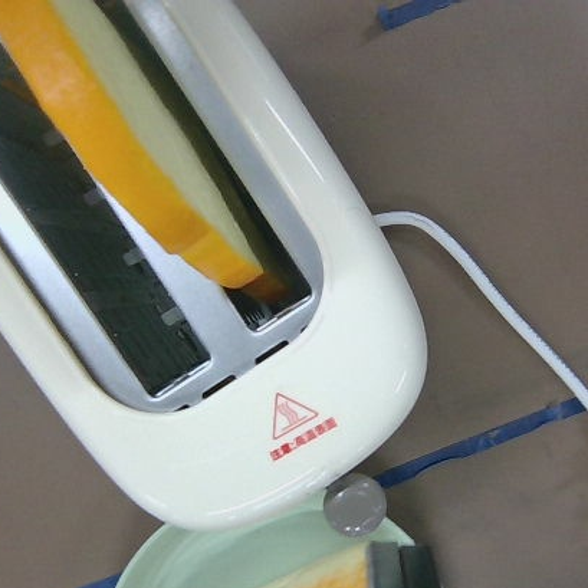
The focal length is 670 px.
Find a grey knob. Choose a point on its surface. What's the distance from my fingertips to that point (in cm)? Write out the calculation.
Where the fingertips would meet: at (398, 585), depth ≈ 16.0 cm
Grey knob: at (354, 502), depth ≈ 25.3 cm
Forward = object depth - fingertip depth = 25.3 - 16.0 = 9.3 cm
Right of the fingertips ≈ -1.0 cm
Down from the fingertips ≈ 0.2 cm
Straight-line distance = sqrt(forward^2 + right^2 + down^2) = sqrt(9.3^2 + (-1.0)^2 + 0.2^2) = 9.4 cm
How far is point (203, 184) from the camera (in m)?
0.21
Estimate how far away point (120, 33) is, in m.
0.22
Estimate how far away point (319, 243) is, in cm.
22.2
